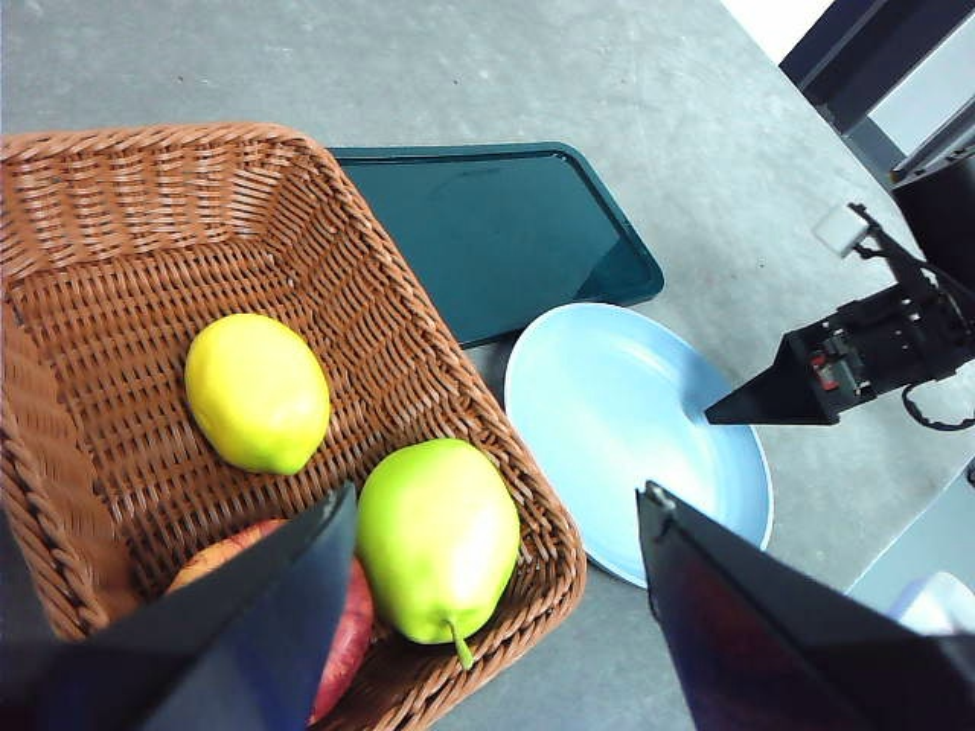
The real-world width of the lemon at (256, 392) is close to 6.0cm.
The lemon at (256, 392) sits 28.9cm from the camera.
